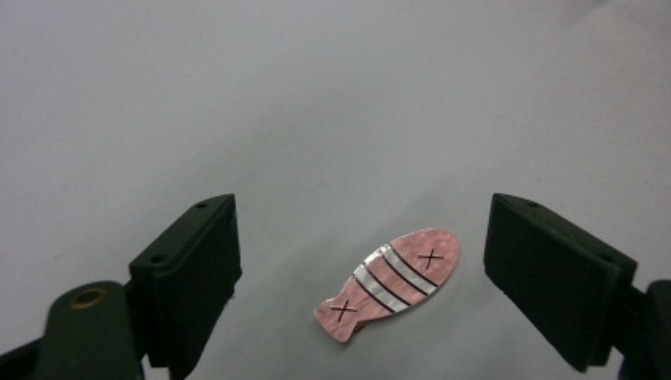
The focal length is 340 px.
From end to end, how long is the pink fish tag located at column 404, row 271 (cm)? About 5.9 cm.
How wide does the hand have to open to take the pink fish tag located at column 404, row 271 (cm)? Maybe 2.2 cm.
